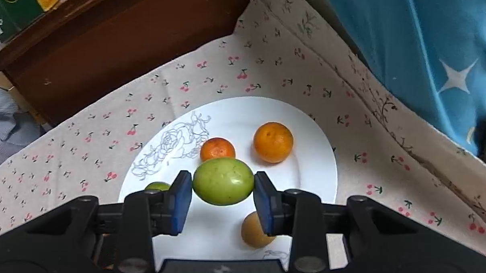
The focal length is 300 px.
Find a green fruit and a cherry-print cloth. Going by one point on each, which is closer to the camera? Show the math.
Green fruit: pixel (224, 181), depth ~ 13.7 cm
Cherry-print cloth: pixel (281, 52), depth ~ 33.1 cm
Comparison: 13.7 < 33.1
Answer: green fruit
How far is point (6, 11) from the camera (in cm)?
33.6
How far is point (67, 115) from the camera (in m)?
0.49
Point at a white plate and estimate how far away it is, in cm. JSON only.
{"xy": [210, 235], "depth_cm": 22.8}
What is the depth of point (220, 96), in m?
0.35
